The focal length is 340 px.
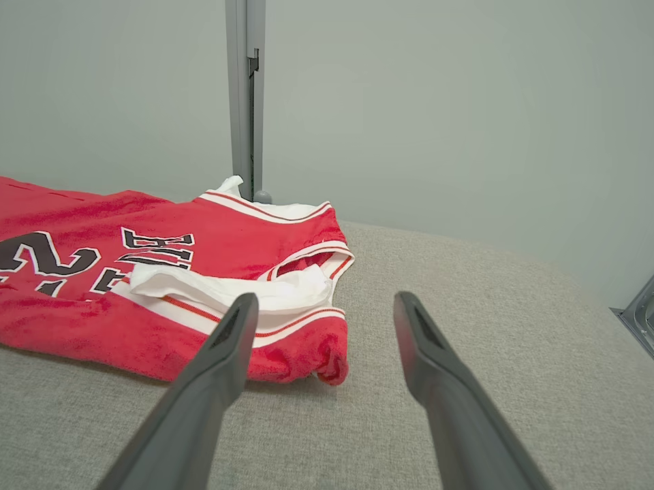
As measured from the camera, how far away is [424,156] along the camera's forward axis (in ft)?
2.242

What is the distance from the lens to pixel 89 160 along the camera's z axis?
0.741m

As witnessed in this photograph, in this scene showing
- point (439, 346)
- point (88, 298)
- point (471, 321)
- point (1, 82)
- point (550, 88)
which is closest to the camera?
point (439, 346)

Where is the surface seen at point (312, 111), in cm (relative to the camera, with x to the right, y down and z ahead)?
(-2.8, -25.1, 65.9)

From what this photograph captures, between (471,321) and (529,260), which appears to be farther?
(529,260)

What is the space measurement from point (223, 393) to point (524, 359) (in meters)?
0.255

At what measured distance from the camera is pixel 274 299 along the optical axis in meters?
0.209

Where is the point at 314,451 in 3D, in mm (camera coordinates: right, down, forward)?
(-7, 109, 166)

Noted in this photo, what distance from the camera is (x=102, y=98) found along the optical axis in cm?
67.2

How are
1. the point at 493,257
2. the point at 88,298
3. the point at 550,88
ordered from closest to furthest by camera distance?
the point at 88,298 → the point at 493,257 → the point at 550,88

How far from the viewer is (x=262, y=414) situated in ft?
0.585

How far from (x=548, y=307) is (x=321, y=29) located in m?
0.551

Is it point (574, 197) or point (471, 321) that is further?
point (574, 197)

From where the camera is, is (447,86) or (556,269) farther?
(447,86)

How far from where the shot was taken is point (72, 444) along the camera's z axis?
0.148m

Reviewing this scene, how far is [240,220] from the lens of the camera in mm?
342

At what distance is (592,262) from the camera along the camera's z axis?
0.766 meters

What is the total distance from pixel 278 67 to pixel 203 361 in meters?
0.655

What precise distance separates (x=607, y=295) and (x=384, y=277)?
0.805 m

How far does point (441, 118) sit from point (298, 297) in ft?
1.828

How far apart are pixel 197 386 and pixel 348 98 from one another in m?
0.653

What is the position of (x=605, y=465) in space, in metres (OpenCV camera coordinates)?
(0.168, 0.133, 0.187)

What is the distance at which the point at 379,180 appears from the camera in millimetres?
716
